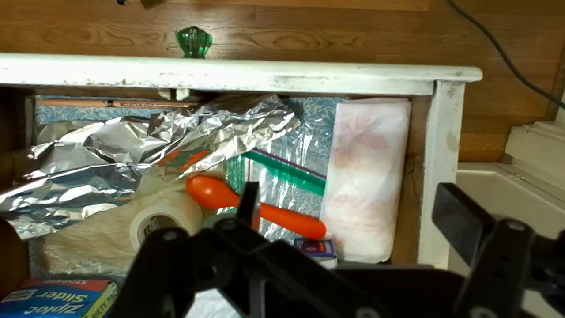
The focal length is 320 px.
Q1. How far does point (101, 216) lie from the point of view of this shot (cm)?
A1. about 34.7 centimetres

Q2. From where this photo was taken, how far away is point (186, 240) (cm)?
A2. about 10.6 centimetres

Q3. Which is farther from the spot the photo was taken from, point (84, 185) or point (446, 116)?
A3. point (84, 185)

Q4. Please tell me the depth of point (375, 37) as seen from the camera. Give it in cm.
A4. about 93.0 centimetres

